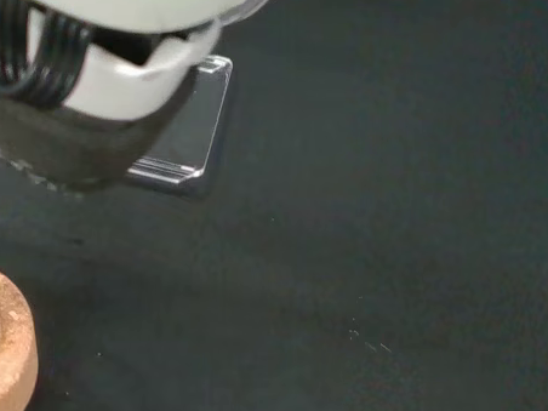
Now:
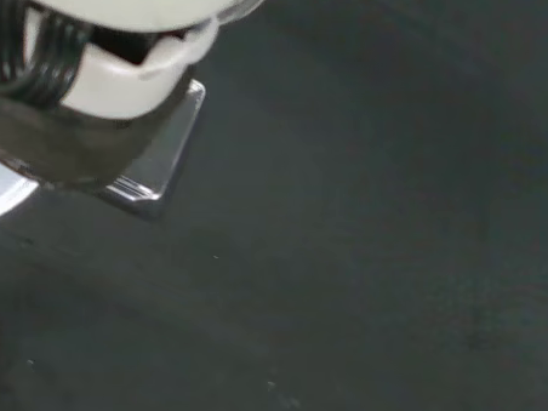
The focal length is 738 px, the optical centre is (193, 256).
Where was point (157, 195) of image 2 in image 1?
[198, 172]
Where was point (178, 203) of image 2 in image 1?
[225, 176]
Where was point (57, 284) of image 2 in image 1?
[113, 276]
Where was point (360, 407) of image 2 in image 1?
[460, 345]
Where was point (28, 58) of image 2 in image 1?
moved
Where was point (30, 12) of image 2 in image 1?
moved
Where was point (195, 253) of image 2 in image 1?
[250, 222]
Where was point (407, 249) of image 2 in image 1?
[483, 174]
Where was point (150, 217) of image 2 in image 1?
[199, 196]
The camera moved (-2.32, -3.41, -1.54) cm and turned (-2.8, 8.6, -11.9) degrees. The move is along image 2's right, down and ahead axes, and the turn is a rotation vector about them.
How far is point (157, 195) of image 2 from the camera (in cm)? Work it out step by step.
In image 1: (198, 172)
Lens distortion: small
Without the rotation = (198, 172) rotated by (2.8, -8.6, 11.9) degrees = (108, 126)
Shift in y = 126 - 195 = -69 px
Pixels from centre = 126 - 256 = -130 px
Depth = (focal length * move down - pixels from centre * move ahead) / shift = (738 * (-3.41) - (-130) * (-1.54)) / (-69) = (-2516.58 - 200.2) / (-69) = -2716.78 / (-69) = 39.4 cm
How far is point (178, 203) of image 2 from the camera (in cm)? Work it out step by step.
In image 1: (225, 176)
Lens distortion: small
Without the rotation = (225, 176) rotated by (2.8, -8.6, 11.9) degrees = (134, 136)
Shift in y = 136 - 203 = -67 px
Pixels from centre = 136 - 256 = -120 px
Depth = (focal length * move down - pixels from centre * move ahead) / shift = (738 * (-3.41) - (-120) * (-1.54)) / (-67) = (-2516.58 - 184.8) / (-67) = -2701.38 / (-67) = 40.3 cm
